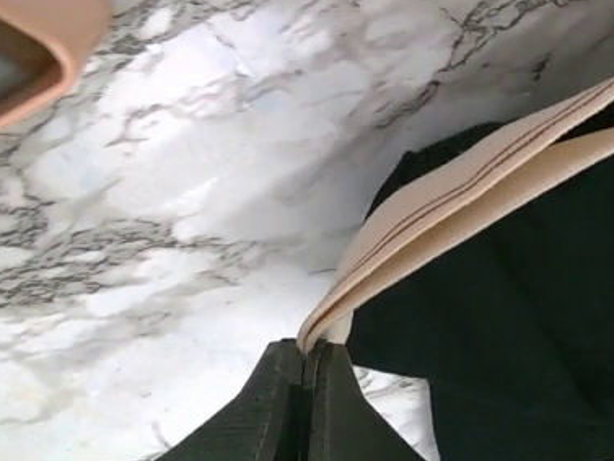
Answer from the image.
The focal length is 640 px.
### Give the depth of point column 372, row 155 relative to the camera. (in centimetres) Answer in a sentence.
Relative to the camera, point column 372, row 155 sits at a depth of 19.1 centimeters.

### Give the depth of point column 0, row 305 relative to the camera. (in centimetres) Answer in a sentence.
Relative to the camera, point column 0, row 305 sits at a depth of 21.1 centimeters.

### Give the depth of point column 31, row 271 relative to the camera. (in centimetres) Answer in a sentence.
Relative to the camera, point column 31, row 271 sits at a depth of 20.5 centimeters.

### Give the depth of point column 367, row 307 relative to the camera. (in centimetres) Answer in a sentence.
Relative to the camera, point column 367, row 307 sits at a depth of 21.4 centimeters.

### Give the depth of point column 536, row 408 relative to the camera. (in centimetres) Answer in a sentence.
Relative to the camera, point column 536, row 408 sits at a depth of 23.8 centimeters.

